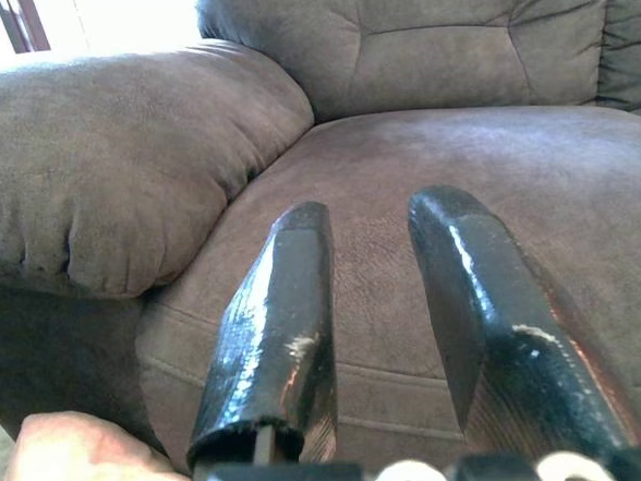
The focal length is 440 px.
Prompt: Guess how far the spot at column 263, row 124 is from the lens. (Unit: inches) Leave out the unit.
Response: 20.2

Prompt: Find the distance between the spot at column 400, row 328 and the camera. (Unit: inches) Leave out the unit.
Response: 11.4

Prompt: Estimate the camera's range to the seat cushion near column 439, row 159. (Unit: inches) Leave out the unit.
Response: 16.2

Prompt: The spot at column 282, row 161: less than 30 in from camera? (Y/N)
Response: Y

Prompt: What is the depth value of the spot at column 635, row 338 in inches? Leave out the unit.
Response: 10.5

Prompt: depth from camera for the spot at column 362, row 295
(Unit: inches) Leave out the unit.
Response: 11.9

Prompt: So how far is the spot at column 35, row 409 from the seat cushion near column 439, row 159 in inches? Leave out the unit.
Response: 17.5

